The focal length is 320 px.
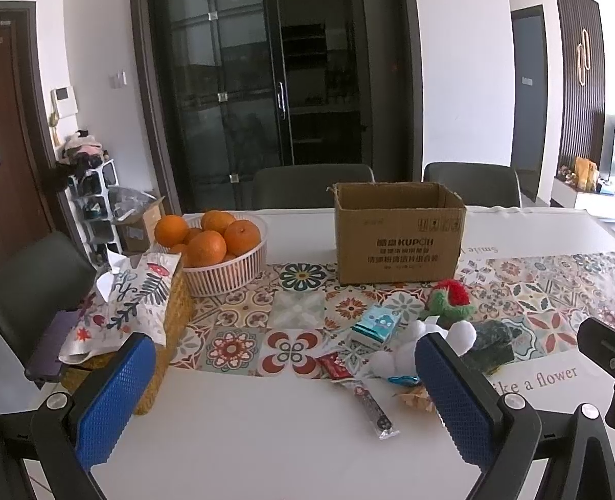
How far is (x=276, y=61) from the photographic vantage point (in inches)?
58.22

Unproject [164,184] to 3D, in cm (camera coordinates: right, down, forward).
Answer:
(-88.2, -40.5, 177.5)

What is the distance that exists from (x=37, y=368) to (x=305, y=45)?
1941 millimetres

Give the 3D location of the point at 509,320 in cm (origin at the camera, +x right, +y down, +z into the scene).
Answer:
(35.6, 12.3, 45.8)

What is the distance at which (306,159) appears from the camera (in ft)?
6.915

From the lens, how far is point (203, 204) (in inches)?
76.94

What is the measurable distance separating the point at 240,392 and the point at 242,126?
160.8 cm

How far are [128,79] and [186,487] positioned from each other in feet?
6.444

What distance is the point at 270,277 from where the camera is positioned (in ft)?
2.056

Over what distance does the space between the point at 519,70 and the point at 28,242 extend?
203.86 inches

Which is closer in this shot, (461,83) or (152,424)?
(152,424)

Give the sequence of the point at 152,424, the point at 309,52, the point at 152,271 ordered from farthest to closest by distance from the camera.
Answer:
the point at 309,52 → the point at 152,271 → the point at 152,424

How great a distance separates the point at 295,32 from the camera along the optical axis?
154.2 centimetres

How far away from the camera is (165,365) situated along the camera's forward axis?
0.417 meters

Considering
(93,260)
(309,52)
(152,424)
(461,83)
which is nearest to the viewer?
(152,424)

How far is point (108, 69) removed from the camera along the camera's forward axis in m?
1.396

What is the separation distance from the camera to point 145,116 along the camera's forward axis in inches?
61.14

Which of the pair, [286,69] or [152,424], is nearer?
[152,424]

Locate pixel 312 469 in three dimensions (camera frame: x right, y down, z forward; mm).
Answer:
(10, 246, 291)

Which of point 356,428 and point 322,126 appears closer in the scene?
point 356,428

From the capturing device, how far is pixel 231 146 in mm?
1756

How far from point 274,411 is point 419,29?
1719 millimetres

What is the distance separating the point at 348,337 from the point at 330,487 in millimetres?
240
